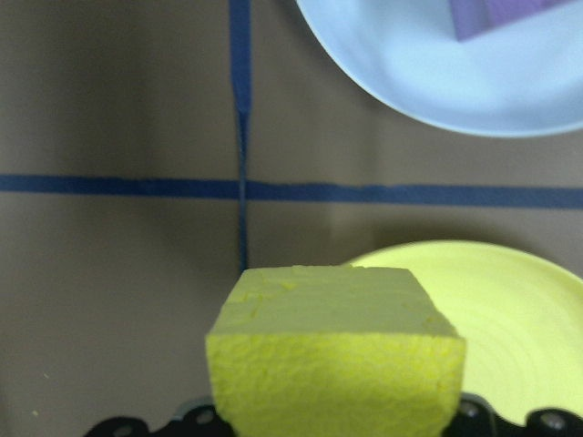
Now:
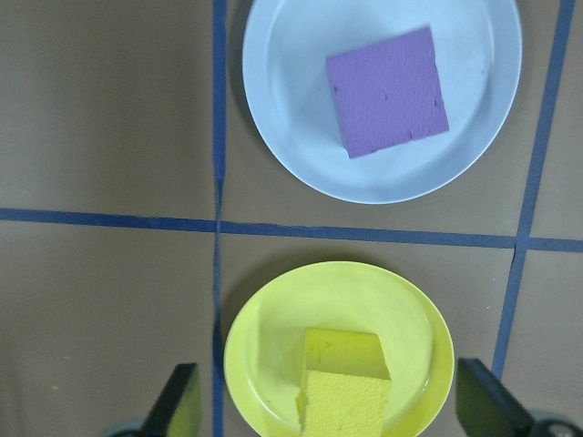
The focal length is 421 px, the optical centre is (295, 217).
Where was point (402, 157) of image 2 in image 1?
[566, 52]
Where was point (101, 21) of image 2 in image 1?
out of view
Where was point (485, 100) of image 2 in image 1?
out of view
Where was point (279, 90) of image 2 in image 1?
out of view
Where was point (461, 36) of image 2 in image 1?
out of view
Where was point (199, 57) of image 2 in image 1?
out of view
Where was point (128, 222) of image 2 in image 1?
[110, 187]
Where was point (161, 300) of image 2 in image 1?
[167, 304]
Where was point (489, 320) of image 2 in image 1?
out of view
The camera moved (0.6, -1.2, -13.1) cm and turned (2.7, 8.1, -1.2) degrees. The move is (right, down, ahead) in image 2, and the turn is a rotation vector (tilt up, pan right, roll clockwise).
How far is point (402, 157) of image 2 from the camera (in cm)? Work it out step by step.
Match in image 1: (566, 52)
Lens distortion: small
With the camera's turn undone = (566, 52) rotated by (-2.7, -8.1, 1.2) degrees = (488, 90)
Shift in x = 488 − 402 = 86 px
Pixels from centre = 488 − 295 = 193 px
Depth = (focal length × move right − pixels from centre × move ahead) ÷ shift = (421 × 0.6 − 193 × (-13.1)) ÷ 86 = (252.6 − (-2528.3)) ÷ 86 = 2780.9 ÷ 86 = 32.3 cm
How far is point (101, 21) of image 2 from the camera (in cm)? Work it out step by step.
Match in image 1: out of view, so can't triangulate
Depth ≈ 30.0 cm
